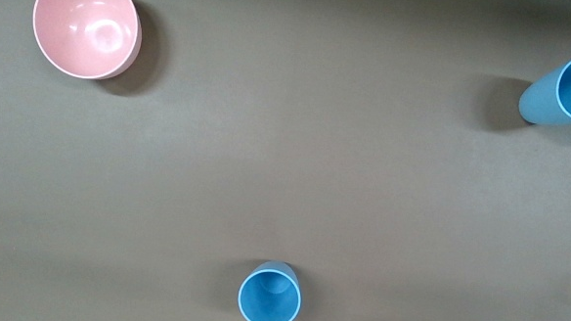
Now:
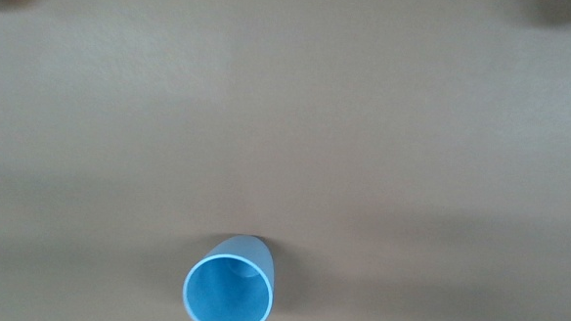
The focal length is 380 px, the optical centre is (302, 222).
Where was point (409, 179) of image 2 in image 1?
[397, 227]
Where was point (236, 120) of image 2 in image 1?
[277, 178]
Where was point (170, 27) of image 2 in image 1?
[238, 113]
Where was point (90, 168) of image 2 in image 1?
[168, 205]
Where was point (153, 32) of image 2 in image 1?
[226, 116]
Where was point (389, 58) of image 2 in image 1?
[387, 144]
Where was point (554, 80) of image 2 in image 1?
[498, 166]
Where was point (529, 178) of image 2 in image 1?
[483, 231]
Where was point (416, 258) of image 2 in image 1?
[401, 286]
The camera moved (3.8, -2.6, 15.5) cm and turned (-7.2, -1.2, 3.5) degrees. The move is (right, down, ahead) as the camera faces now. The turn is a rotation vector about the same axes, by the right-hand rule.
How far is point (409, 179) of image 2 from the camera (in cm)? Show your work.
Match in image 1: (397, 227)
Lens distortion: small
With the camera's turn undone = (397, 227) rotated by (7.2, 1.2, -3.5) degrees = (405, 173)
Shift in y = 173 − 179 = -6 px, too small to triangulate
Depth by eye ≈ 40.6 cm
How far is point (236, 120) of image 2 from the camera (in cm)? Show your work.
Match in image 1: (277, 178)
Lens distortion: small
With the camera's turn undone = (277, 178) rotated by (7.2, 1.2, -3.5) degrees = (280, 130)
Shift in x = 280 − 236 = 44 px
Pixels from centre = 280 − 302 = -22 px
Depth = (focal length × move right − pixels from centre × move ahead) ÷ shift = (380 × 3.8 − (-22) × 15.5) ÷ 44 = (1444 − (-341)) ÷ 44 = 1785 ÷ 44 = 40.6 cm
